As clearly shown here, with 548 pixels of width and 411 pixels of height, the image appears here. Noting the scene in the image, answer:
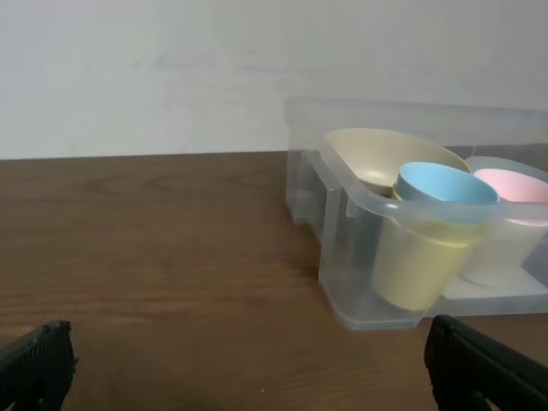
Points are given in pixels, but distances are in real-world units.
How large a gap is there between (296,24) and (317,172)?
31.0 cm

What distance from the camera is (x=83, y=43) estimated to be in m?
0.478

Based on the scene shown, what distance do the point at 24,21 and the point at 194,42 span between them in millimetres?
219

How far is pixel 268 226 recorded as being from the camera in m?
0.452

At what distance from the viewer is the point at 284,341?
30.5 cm

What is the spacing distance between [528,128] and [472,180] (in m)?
0.301

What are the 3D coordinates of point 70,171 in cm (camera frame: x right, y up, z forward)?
(-29.3, 4.8, 50.6)

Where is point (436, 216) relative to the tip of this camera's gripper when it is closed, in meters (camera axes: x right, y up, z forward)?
(0.116, 0.027, 0.161)

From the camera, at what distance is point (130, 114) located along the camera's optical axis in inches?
21.50

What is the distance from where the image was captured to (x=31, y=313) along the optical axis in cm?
28.8

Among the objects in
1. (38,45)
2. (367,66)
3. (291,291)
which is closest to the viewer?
(291,291)

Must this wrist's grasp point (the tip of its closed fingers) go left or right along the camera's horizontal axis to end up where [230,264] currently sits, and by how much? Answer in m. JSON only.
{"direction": "left", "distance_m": 0.037}

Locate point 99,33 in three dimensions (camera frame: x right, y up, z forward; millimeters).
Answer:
(-235, 232, 478)

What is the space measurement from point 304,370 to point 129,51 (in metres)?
0.463

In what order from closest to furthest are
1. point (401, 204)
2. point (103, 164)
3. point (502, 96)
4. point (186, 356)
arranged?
point (401, 204)
point (186, 356)
point (103, 164)
point (502, 96)

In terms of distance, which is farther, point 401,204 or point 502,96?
point 502,96

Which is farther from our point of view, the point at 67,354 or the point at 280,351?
the point at 280,351

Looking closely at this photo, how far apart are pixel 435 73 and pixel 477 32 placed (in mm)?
91

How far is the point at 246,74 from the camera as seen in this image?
1.874ft

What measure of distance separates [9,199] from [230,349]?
34.4 centimetres

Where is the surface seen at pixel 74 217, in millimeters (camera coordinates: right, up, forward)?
(-234, -14, 415)

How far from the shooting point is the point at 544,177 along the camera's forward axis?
0.500 metres

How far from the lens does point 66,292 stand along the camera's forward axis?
0.313 metres

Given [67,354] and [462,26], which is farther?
[462,26]

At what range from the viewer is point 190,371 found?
0.268m

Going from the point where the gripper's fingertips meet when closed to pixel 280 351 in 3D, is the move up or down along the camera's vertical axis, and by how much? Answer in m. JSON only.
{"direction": "down", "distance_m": 0.082}

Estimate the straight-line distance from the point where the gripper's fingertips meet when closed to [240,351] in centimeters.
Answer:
21.3
